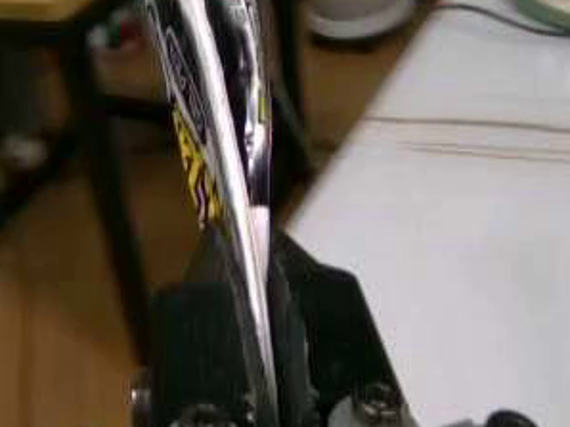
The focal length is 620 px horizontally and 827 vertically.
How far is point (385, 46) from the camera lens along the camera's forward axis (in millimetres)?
2432

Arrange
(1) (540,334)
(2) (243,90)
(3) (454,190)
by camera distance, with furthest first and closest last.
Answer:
1. (3) (454,190)
2. (1) (540,334)
3. (2) (243,90)

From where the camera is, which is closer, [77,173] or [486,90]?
[486,90]

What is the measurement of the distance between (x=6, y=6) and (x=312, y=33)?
1.610 m

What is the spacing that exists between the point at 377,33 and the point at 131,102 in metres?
0.960

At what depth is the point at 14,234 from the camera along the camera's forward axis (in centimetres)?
195.5

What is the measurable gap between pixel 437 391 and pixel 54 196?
1948mm

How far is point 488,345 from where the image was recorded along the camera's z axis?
368 millimetres

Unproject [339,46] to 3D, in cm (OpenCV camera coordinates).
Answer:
(19.6, -47.9, 249.2)

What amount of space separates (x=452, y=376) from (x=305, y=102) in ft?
6.303

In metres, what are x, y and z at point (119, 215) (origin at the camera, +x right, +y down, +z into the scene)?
(-0.335, 0.002, 1.222)

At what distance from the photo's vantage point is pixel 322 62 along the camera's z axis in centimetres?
242.3

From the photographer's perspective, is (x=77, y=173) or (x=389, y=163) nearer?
(x=389, y=163)

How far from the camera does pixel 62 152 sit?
7.382 feet

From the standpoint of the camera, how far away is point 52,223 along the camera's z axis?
6.473ft

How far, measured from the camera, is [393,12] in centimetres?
237.4

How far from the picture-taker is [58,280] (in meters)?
1.769

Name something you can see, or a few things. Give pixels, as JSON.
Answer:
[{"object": "wrapper", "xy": [209, 60]}]
